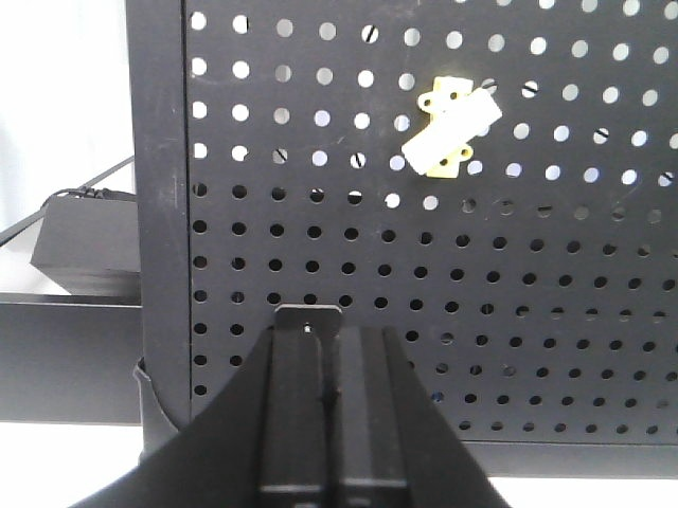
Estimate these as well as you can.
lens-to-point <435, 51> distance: 0.196 m
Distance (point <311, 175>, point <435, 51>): 0.066 m
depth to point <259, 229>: 0.216 m
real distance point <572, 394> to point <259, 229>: 0.166 m
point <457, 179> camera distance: 0.212 m
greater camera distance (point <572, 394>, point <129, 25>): Point <572, 394>
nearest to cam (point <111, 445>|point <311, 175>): Point <311, 175>
